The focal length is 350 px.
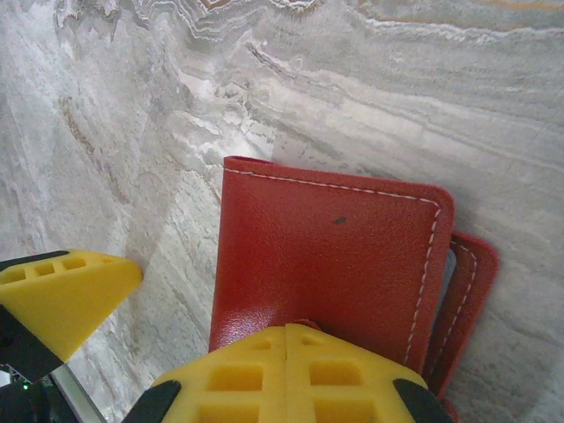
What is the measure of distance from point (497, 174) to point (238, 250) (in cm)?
6.8

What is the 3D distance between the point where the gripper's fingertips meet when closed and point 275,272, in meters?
0.02

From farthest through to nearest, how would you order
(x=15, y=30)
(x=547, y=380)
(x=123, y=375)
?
(x=15, y=30) → (x=123, y=375) → (x=547, y=380)

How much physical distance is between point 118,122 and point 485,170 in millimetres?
182

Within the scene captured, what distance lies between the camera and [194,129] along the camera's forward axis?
14.4cm

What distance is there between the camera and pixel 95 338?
24.3 centimetres

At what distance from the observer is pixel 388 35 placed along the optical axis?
87mm

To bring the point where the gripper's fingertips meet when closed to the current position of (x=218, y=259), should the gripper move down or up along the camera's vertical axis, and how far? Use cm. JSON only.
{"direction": "up", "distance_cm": 2.0}

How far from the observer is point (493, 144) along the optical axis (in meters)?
0.07

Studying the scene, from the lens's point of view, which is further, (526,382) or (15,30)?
(15,30)

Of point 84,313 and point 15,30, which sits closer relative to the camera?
point 84,313

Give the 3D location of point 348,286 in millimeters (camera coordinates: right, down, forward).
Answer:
(16, 19, 85)

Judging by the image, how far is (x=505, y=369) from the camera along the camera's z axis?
0.08m

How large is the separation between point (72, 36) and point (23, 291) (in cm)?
16.8

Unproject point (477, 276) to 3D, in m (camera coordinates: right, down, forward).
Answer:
(0.043, 0.014, 0.076)

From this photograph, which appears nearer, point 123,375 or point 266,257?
point 266,257

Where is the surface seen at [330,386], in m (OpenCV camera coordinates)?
(0.008, 0.032, 0.062)

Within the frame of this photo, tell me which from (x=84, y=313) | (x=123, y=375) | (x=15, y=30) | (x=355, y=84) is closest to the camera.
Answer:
(x=355, y=84)

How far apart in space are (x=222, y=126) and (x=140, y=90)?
0.222 ft

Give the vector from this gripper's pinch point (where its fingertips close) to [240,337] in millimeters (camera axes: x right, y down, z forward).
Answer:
(-15, 4, 14)

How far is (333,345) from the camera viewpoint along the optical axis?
3.07 inches

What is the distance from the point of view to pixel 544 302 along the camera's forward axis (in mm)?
70

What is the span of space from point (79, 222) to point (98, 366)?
10.4 cm

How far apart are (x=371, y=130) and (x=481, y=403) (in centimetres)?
7.1

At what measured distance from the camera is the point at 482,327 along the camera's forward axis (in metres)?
0.08

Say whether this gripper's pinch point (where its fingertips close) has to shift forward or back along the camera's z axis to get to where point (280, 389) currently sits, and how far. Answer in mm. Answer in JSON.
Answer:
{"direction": "back", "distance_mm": 32}

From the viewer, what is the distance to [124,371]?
0.21 meters
